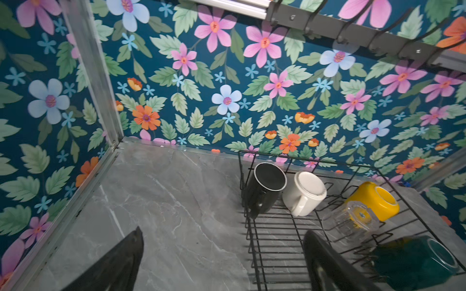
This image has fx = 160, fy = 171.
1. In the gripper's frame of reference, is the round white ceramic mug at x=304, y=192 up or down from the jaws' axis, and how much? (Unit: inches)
7.0 down
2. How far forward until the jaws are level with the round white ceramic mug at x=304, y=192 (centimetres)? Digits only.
24.0
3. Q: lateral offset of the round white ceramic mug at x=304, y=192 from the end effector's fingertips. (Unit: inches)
7.8 to the right
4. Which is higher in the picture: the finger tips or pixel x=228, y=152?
pixel x=228, y=152
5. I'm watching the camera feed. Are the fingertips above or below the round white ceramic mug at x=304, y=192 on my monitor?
below
